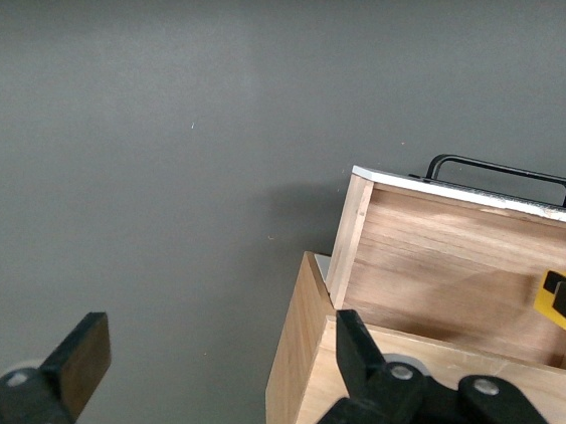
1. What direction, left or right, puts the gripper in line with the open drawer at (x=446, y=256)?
right
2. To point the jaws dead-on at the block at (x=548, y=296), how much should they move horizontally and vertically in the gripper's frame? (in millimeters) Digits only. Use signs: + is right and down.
[+342, +80]
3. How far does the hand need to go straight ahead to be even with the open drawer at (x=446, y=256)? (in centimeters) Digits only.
29.3
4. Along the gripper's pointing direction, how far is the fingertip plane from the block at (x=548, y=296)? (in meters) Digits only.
0.257
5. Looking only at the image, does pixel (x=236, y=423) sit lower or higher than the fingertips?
lower
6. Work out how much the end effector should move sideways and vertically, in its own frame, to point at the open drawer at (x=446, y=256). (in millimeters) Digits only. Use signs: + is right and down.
[+245, +44]
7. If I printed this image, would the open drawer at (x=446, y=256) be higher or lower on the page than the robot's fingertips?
higher
